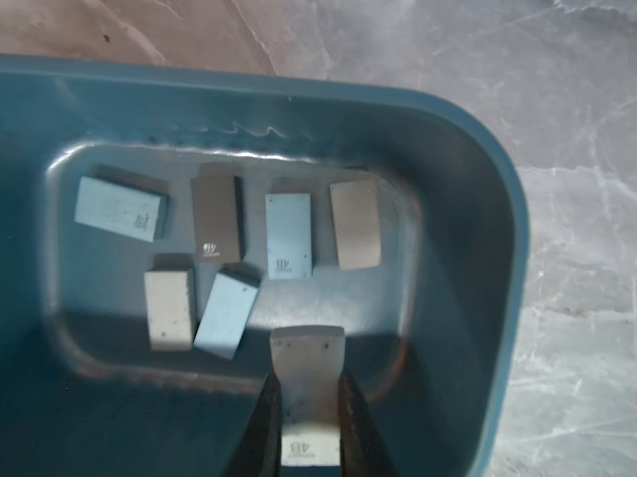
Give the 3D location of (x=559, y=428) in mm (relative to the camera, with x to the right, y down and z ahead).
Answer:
(155, 114, 179)

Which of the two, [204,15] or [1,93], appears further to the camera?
[204,15]

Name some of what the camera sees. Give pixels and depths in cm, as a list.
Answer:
- pale grey eraser (305, 355): 8.8 cm
- box (509, 215): 9.3 cm

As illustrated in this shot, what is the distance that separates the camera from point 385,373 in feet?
0.545

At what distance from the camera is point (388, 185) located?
5.88 inches

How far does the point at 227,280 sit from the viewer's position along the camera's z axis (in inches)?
5.87

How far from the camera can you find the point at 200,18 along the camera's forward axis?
142mm

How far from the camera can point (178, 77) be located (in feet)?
0.277

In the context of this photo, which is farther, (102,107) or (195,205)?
(195,205)

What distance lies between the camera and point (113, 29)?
142 millimetres

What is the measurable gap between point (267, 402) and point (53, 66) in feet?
0.393

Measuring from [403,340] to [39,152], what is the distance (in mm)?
224

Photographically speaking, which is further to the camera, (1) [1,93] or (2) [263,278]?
(2) [263,278]

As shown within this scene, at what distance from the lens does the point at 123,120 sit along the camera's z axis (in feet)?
0.406

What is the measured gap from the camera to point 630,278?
0.539ft

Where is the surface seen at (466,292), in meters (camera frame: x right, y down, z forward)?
(0.064, 0.022, 0.119)

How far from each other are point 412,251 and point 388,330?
0.155ft

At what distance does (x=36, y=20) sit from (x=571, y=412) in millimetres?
385
